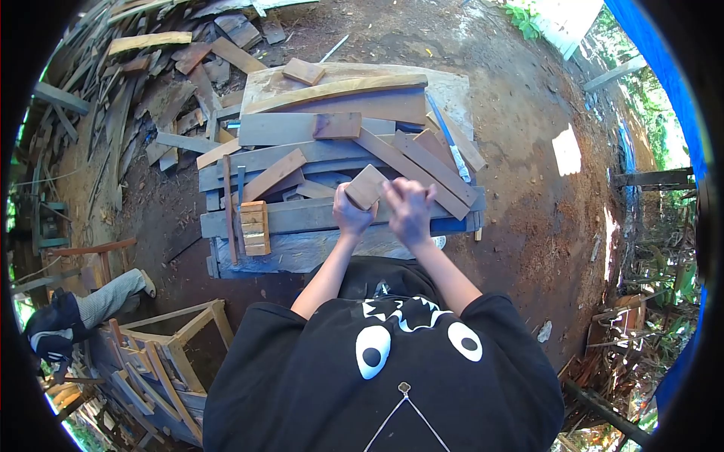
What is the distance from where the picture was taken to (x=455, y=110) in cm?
72.0

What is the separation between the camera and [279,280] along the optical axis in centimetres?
132.7

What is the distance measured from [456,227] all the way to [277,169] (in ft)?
1.93

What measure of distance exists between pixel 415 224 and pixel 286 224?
39.5cm

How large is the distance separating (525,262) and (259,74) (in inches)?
80.85

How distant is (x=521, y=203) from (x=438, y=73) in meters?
1.26

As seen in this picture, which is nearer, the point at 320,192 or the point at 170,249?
the point at 320,192

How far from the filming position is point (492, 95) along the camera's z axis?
4.597 feet

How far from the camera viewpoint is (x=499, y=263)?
1434 millimetres

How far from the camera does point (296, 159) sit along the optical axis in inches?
24.76

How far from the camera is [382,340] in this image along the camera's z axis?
0.22 meters

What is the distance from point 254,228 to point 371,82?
582 millimetres

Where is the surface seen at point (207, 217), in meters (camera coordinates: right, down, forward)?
(-0.489, -0.044, 0.632)

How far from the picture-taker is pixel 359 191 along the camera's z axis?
0.45 metres

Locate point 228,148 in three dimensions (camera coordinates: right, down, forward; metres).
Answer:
(-0.423, -0.267, 0.630)

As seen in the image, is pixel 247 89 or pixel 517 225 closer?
pixel 247 89

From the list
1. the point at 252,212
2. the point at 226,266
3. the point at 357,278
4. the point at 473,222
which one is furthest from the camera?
the point at 473,222

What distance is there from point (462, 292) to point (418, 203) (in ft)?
0.60

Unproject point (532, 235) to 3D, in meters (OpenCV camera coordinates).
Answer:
(1.386, 0.035, 1.472)

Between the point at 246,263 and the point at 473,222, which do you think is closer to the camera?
the point at 246,263

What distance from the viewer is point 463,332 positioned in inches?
9.02

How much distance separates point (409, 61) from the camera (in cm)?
131.3

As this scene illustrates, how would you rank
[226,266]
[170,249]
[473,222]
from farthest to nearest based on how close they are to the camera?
[170,249] → [473,222] → [226,266]
